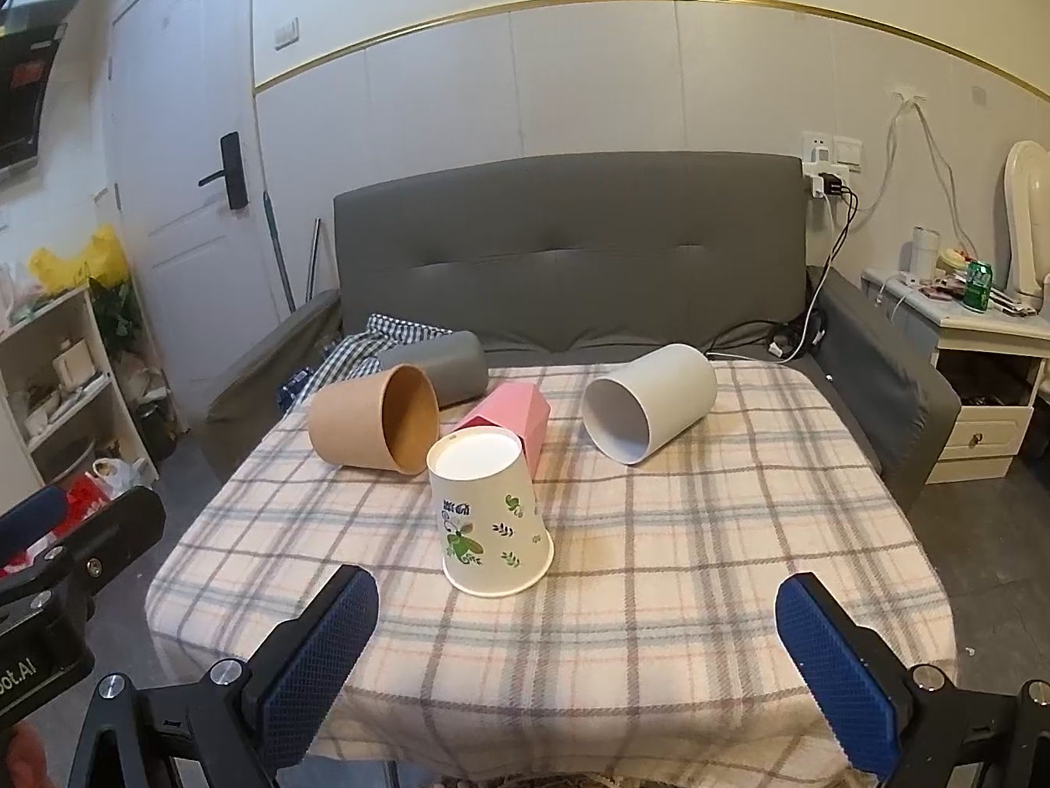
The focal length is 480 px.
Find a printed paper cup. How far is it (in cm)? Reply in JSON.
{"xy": [495, 537], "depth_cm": 24.8}
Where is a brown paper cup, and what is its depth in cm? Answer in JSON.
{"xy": [378, 421], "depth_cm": 32.6}
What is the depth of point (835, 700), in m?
0.072
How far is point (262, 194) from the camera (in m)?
0.970
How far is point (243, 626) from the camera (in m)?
0.237
